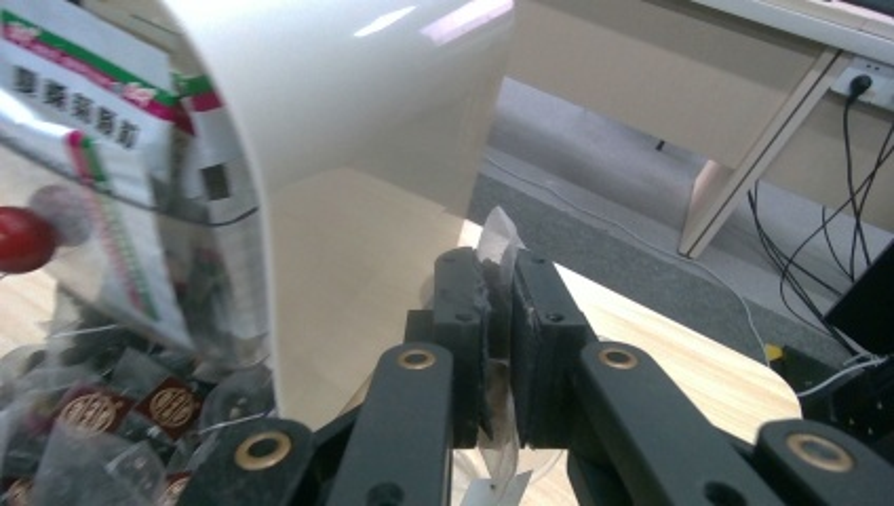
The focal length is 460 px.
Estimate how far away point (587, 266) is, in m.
1.388
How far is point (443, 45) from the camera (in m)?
0.147
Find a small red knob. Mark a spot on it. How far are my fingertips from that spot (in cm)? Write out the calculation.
Where the fingertips would meet: at (482, 279), depth ≈ 11.2 cm
Small red knob: at (26, 230), depth ≈ 11.5 cm
Ahead = object depth − fingertip depth = 11.5 − 11.2 = 0.3 cm
Right of the fingertips ≈ -11.5 cm
Down from the fingertips ≈ -1.2 cm
Total distance = √(ahead² + right² + down²) = √(0.3² + (-11.5)² + (-1.2)²) = 11.6 cm
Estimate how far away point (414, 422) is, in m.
0.057
